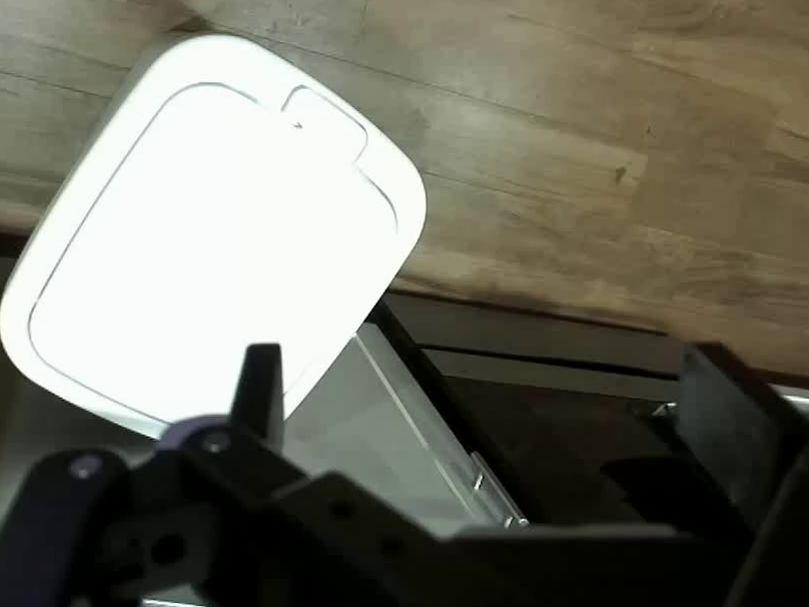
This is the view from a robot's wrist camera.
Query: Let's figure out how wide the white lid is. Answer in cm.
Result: 31.4
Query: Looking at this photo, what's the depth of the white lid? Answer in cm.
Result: 69.0
